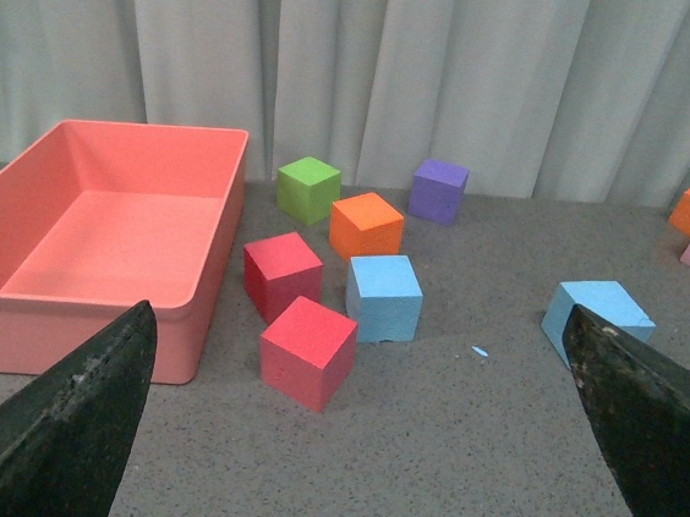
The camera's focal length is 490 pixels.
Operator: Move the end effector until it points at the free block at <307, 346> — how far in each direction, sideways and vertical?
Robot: Left: 0.4 inches and down: 8.1 inches.
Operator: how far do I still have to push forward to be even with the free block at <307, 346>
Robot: About 8.4 inches.
